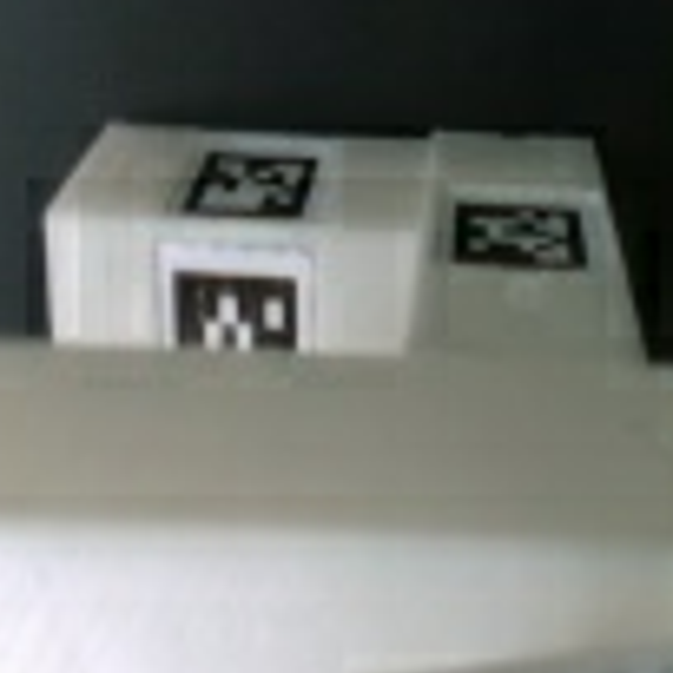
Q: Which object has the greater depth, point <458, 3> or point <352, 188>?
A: Point <458, 3> is more distant.
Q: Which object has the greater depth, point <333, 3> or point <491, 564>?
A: Point <333, 3> is more distant.
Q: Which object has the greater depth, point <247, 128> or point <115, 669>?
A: Point <247, 128> is more distant.
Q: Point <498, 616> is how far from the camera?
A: Roughly 9.4 centimeters from the viewpoint.
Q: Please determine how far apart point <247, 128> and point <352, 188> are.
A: About 4.8 centimeters, straight-line.
